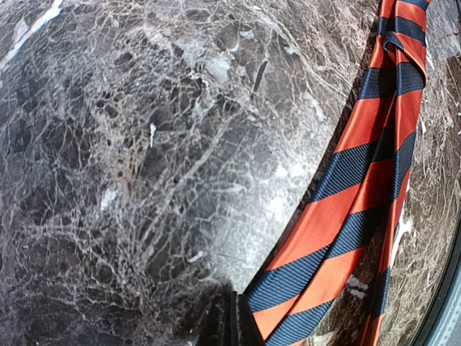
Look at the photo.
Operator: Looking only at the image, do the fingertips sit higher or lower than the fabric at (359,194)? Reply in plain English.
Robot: In the image, the fingertips appear lower than the fabric at (359,194).
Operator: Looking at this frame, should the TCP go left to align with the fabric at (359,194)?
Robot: Nope.
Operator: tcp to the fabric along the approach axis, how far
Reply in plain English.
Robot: Approx. 0.035 metres.
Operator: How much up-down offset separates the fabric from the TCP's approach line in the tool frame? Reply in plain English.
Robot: Looks like 0.032 metres up.
